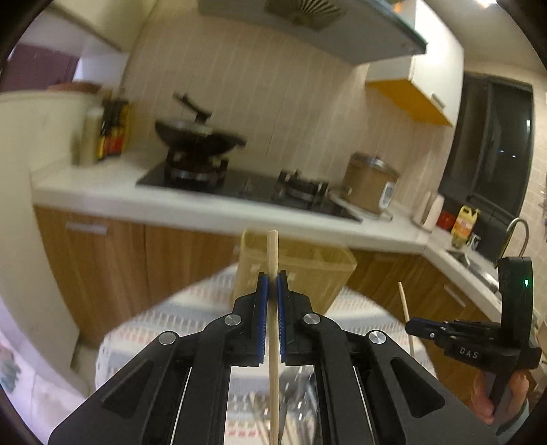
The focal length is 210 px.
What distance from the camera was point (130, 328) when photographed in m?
0.259

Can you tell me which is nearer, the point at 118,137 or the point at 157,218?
the point at 157,218

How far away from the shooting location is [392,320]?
418mm

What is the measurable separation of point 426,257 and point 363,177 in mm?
469

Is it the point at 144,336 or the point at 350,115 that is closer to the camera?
the point at 144,336

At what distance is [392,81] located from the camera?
0.755 m

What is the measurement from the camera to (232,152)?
3.172 ft

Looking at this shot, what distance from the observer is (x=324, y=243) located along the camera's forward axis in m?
0.375

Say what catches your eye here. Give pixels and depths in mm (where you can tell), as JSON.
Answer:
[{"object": "beige slotted utensil basket", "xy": [307, 270], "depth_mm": 309}, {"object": "sink", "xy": [469, 264]}, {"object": "wok", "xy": [198, 137], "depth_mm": 530}, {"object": "wooden chopstick", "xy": [272, 253], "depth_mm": 136}]

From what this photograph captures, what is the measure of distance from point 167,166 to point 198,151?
0.499 feet

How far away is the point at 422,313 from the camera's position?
0.724 meters

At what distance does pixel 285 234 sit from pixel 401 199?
117.7cm

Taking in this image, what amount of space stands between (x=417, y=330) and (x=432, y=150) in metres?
1.401

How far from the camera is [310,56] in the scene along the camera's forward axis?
0.808m

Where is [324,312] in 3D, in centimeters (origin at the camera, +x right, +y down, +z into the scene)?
(10.0, 16.6, 37.8)

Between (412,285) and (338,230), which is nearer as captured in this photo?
(338,230)

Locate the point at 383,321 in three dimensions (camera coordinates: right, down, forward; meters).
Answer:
(0.262, 0.224, 0.415)

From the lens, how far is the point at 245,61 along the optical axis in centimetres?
76.2
